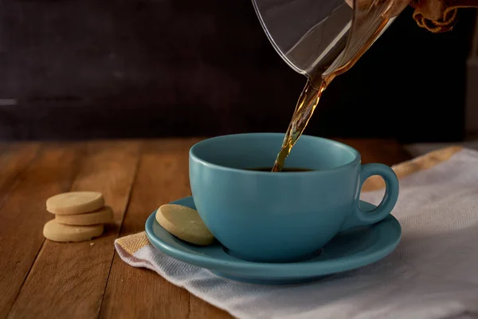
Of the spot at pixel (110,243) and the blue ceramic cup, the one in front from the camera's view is the blue ceramic cup.
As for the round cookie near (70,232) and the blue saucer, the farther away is the round cookie.
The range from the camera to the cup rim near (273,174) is 58.7cm.
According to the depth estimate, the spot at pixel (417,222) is 71.3cm from the camera.
